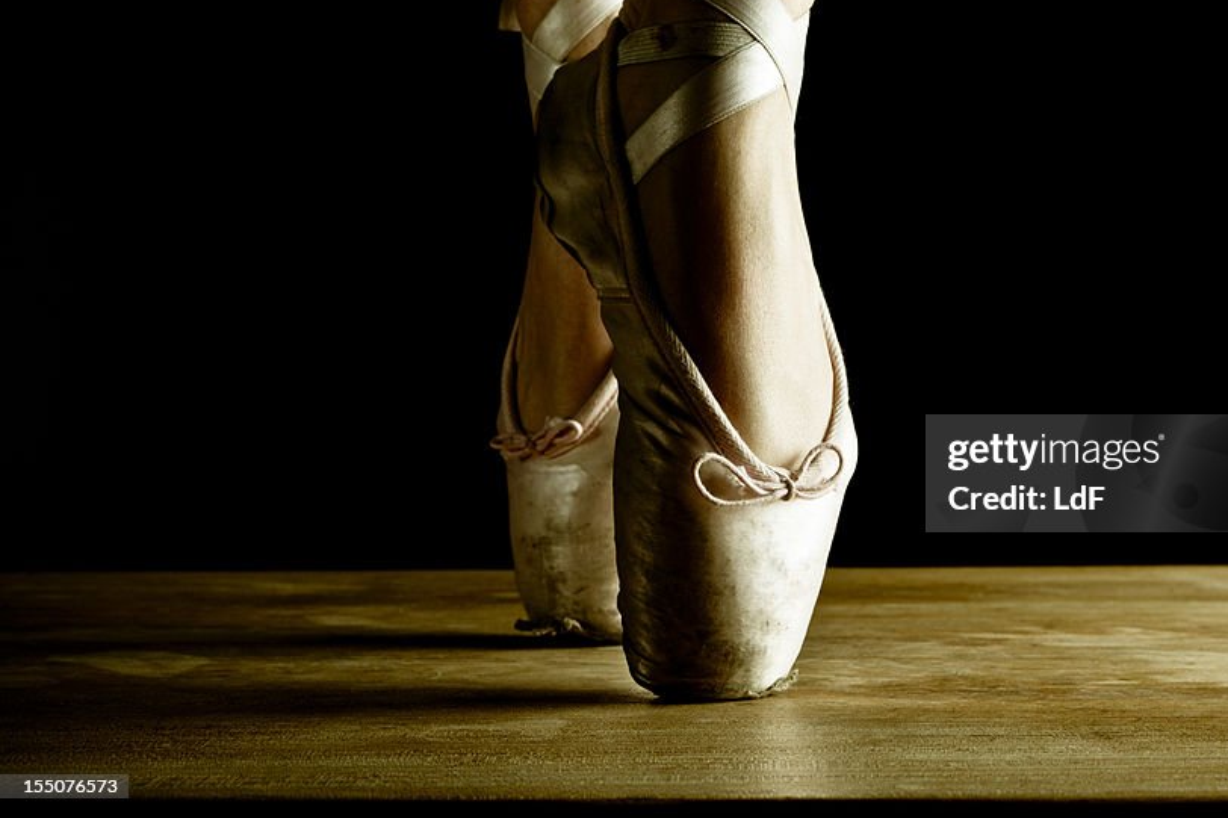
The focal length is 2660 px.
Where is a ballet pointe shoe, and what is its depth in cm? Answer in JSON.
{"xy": [673, 427], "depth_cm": 88.0}
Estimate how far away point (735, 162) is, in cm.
88.3
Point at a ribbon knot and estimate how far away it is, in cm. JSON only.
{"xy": [772, 478], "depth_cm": 88.1}
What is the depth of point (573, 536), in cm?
103.4
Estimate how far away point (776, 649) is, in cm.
89.3
